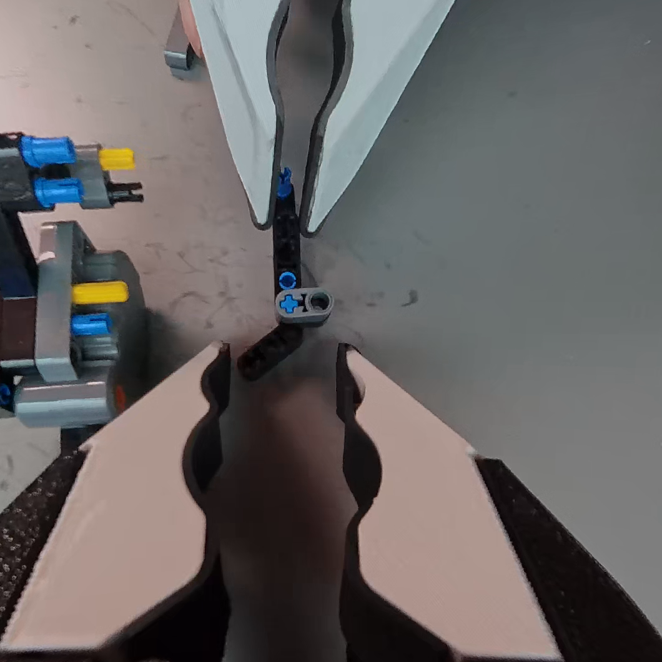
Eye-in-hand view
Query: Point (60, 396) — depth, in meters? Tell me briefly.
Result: In camera coordinates, point (60, 396) has a depth of 0.112 m.
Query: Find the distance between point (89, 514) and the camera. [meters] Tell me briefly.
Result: From where the picture was taken, point (89, 514) is about 0.075 m away.
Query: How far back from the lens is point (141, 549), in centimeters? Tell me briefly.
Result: Point (141, 549) lies at roughly 6.9 cm from the camera.
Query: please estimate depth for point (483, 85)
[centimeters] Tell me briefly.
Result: The range from the camera to point (483, 85) is 20.3 cm.
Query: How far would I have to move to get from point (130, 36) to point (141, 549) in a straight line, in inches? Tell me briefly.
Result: As the crow flies, point (130, 36) to point (141, 549) is 7.7 in.
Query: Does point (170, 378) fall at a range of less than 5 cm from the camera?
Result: No
